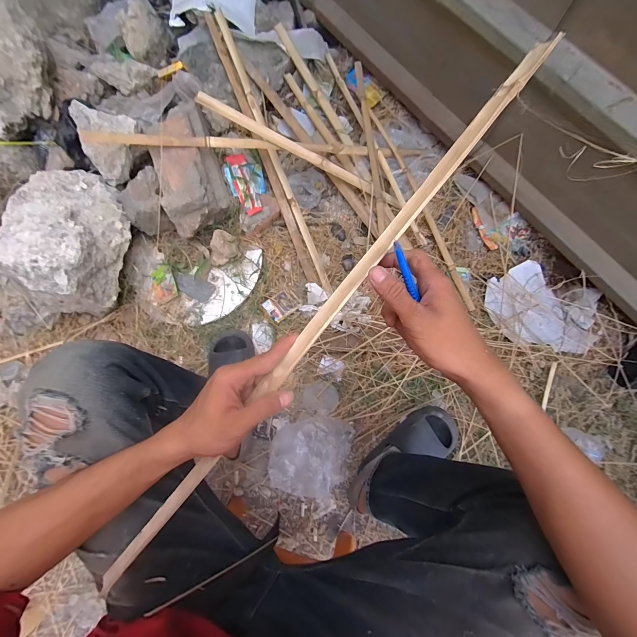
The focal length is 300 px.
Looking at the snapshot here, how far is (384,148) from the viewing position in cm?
88.4

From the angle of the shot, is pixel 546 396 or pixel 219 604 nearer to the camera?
pixel 219 604

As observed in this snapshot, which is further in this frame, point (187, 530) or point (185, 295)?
point (185, 295)

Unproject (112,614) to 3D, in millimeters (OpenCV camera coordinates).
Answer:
(-270, 389, 395)

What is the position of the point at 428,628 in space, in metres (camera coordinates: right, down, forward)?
(0.118, 0.331, 0.321)

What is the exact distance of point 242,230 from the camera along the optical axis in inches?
33.08

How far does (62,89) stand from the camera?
33.49 inches

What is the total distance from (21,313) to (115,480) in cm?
75.6

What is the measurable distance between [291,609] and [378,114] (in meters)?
1.19

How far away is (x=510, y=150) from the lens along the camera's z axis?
75.3 cm

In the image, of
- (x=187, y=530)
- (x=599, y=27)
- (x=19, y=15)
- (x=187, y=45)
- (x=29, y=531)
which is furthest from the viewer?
(x=187, y=45)

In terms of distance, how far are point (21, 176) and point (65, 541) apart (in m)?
0.96

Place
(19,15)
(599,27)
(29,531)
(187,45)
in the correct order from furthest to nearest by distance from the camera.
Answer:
(187,45), (19,15), (599,27), (29,531)

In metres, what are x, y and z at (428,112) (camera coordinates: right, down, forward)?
(0.324, -0.611, 0.891)

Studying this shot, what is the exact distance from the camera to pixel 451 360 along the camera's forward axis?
10.34 inches

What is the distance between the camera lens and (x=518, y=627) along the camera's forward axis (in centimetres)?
27.8

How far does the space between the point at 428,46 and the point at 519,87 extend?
0.68 meters

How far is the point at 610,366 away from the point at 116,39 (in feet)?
5.55

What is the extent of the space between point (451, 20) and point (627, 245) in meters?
0.68

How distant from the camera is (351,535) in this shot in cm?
72.9

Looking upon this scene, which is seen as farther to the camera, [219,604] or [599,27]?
[599,27]

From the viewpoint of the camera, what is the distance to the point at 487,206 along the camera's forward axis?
85.6 centimetres

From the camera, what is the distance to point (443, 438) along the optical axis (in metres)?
0.71
